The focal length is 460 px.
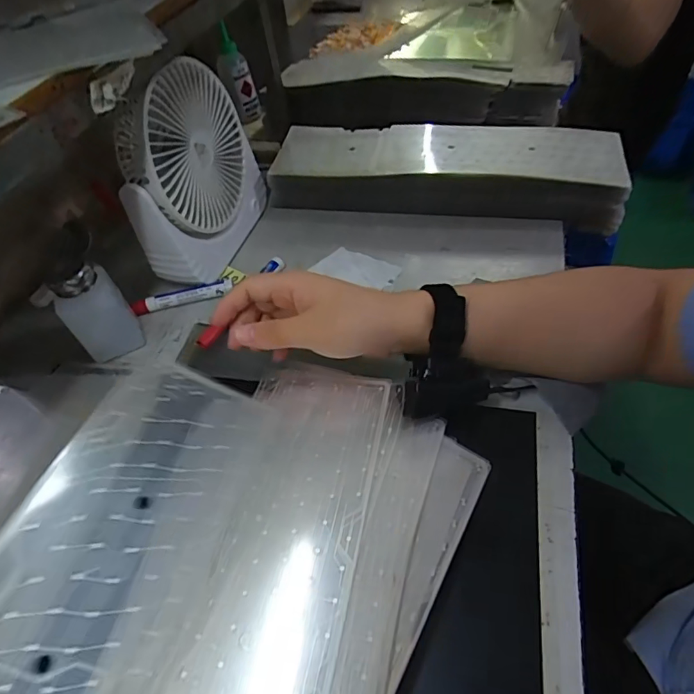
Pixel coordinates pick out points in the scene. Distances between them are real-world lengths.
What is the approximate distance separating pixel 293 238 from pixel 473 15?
86.1 cm

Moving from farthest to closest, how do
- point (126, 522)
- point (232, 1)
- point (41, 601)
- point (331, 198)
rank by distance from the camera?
point (331, 198), point (232, 1), point (126, 522), point (41, 601)

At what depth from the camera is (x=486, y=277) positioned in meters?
0.506

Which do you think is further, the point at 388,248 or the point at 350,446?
the point at 388,248

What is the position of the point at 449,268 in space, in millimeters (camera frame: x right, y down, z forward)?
(117, -89, 522)

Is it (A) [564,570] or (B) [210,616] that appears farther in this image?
(A) [564,570]

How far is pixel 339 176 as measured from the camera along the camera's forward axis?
1.892 feet

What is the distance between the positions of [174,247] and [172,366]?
0.185 meters

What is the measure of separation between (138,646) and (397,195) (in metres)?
0.517

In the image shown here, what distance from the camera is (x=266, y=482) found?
1.059 feet

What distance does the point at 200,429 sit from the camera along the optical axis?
1.113 ft

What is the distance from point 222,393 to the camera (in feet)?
1.182

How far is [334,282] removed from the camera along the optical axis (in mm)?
353

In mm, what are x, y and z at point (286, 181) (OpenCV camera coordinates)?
(-77, -211, 596)

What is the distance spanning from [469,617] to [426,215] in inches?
18.06

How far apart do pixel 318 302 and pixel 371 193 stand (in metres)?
0.298

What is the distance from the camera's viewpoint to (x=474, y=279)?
50.7 centimetres

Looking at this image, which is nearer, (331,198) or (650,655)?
(650,655)

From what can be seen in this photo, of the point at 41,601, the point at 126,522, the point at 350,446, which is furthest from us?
the point at 350,446

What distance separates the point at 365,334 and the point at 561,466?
18.6 cm

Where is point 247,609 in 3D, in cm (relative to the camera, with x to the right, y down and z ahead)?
(-6.0, 15.8, 26.9)

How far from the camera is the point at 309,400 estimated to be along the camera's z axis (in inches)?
14.54

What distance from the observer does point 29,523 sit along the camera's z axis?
0.274m
